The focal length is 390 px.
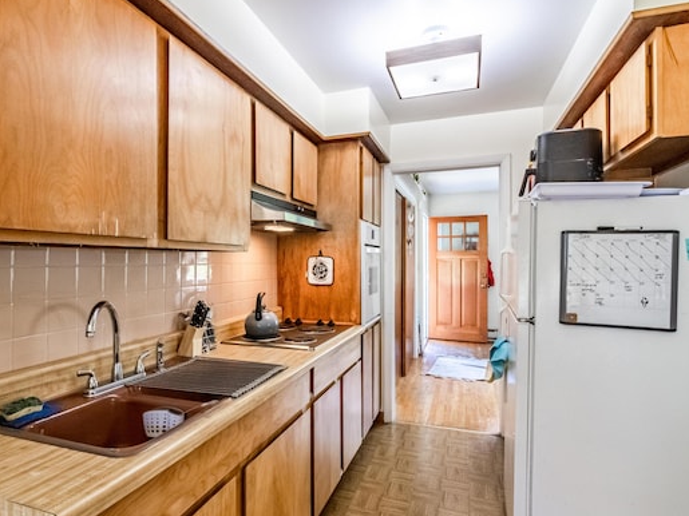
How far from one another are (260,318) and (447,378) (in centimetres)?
308

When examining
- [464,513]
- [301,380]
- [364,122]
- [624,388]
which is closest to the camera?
[624,388]

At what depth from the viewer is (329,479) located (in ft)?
6.58

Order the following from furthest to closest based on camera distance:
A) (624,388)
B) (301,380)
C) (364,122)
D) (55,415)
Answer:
(364,122), (301,380), (624,388), (55,415)

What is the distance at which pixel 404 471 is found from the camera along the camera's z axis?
8.22 feet

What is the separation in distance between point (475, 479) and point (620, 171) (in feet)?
6.22

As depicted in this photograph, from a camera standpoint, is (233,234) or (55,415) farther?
(233,234)

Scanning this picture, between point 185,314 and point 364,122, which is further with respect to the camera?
point 364,122

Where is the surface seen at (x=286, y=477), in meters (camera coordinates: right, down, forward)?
(-0.23, 0.86, 1.51)

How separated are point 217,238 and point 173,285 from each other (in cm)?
36

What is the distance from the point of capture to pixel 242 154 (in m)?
1.78

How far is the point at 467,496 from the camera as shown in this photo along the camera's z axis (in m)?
2.27

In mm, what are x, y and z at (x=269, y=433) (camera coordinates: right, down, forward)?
(-273, 635, 1387)

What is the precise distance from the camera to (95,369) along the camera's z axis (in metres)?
1.32

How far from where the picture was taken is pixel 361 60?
7.73 feet

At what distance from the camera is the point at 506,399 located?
213 cm

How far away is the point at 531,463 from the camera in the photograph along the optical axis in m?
1.48

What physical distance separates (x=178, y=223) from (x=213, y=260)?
69 centimetres

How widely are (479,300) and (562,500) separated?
5.02 meters

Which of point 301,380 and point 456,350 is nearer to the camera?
point 301,380

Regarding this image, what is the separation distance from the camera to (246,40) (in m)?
1.83

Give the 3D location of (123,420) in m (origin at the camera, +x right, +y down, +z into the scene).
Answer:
(-0.74, 0.54, 1.25)

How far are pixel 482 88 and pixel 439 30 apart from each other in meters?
0.82
